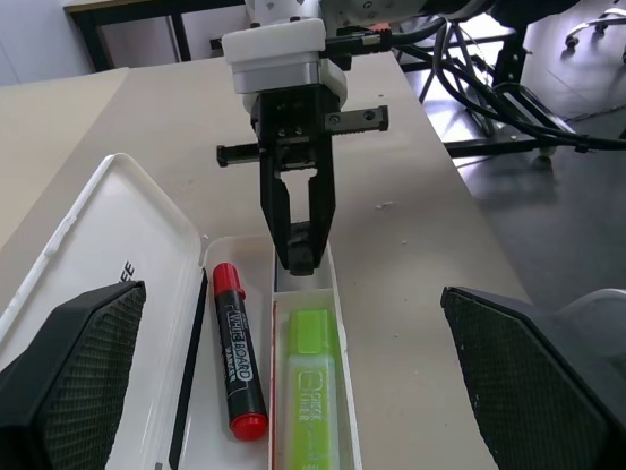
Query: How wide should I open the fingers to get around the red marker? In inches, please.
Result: 0.6
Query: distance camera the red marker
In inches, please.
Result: 7.9
